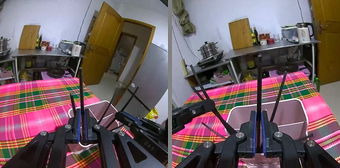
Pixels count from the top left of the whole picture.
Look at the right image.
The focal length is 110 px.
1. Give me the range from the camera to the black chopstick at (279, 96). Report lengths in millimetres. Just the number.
159
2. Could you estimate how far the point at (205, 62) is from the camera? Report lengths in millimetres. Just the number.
1203
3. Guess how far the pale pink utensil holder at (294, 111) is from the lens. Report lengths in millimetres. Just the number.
209
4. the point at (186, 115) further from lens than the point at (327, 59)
nope
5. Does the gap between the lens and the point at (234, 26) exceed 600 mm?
yep
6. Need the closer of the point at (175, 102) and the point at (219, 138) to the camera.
point at (219, 138)
